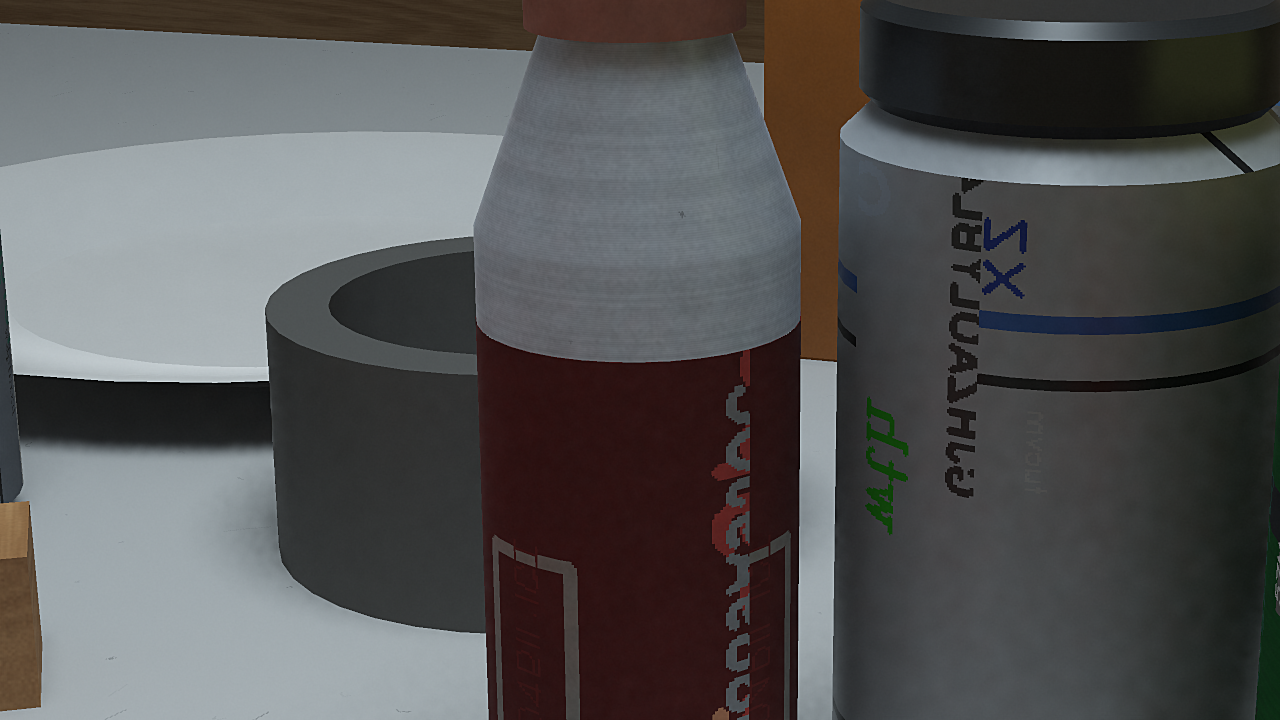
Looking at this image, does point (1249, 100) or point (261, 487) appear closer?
point (1249, 100)

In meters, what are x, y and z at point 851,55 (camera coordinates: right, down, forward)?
(0.049, -0.070, 0.556)

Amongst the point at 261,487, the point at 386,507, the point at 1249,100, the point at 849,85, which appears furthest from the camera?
the point at 849,85

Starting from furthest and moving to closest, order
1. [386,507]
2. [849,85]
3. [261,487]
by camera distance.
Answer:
[849,85], [261,487], [386,507]

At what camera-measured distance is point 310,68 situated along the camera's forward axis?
969mm

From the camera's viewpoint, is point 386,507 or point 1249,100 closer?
point 1249,100

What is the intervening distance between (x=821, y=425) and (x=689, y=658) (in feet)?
0.694

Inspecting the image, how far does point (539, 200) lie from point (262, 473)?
0.688ft

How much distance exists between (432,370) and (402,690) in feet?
0.180

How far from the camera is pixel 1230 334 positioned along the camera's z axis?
317 mm

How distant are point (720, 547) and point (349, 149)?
44.4cm

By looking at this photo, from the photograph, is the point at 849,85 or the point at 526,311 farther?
the point at 849,85

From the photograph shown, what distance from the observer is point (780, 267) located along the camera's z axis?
0.321 metres

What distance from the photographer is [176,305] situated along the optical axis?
61.9 centimetres

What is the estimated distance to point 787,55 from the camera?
0.561 meters

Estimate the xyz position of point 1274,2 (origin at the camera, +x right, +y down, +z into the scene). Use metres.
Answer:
(0.084, -0.047, 0.319)

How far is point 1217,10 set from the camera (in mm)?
312

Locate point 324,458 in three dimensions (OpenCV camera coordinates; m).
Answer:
(-0.057, 0.018, 0.432)

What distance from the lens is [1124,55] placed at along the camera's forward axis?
30.3 centimetres

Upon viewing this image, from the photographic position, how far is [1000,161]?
1.016ft

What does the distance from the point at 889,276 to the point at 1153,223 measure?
0.119 ft

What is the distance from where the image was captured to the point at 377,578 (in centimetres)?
43.1

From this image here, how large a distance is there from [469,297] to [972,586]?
0.193 m
